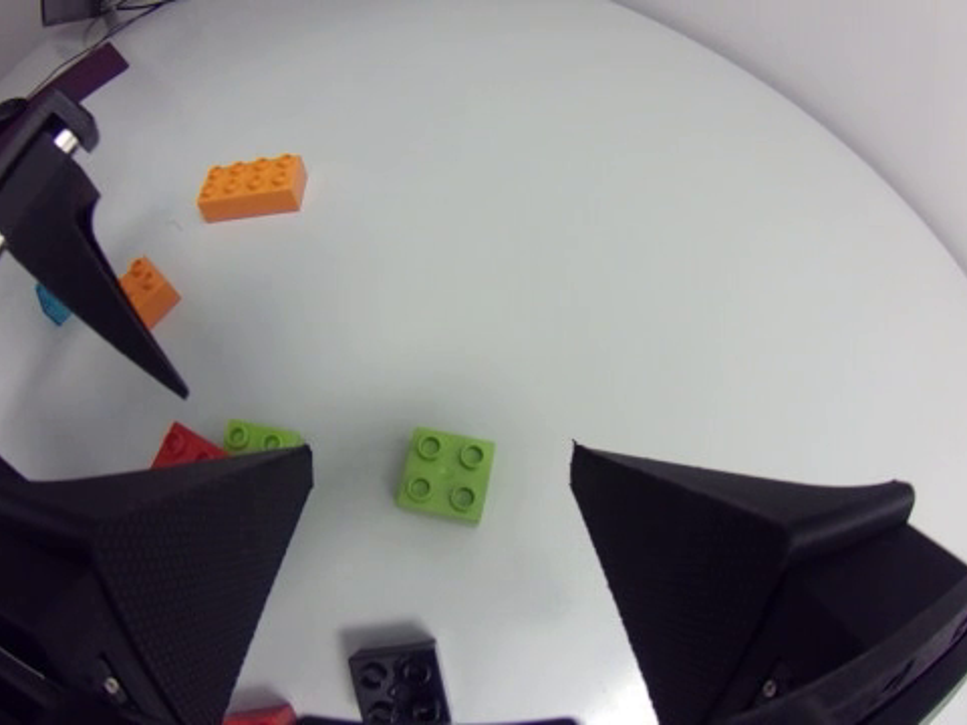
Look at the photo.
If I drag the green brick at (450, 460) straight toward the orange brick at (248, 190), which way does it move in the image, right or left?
left

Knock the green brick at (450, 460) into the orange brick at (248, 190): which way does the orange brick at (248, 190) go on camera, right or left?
left

